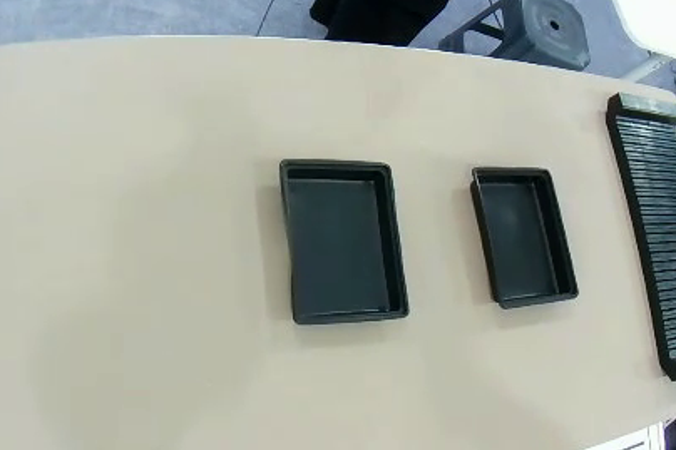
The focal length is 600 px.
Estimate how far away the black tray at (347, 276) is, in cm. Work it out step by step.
Actual size ≈ 12.9 cm
Edge pixels: (289, 244), (397, 234)
Size in the image = √((397 - 289)² + (244 - 234)²) = 108 px
Distance from the camera = focal length · actual size / size in the image = 600 · 12.9 / 108 = 71.7 cm
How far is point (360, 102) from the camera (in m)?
0.749
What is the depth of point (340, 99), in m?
0.739
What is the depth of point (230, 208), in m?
0.665
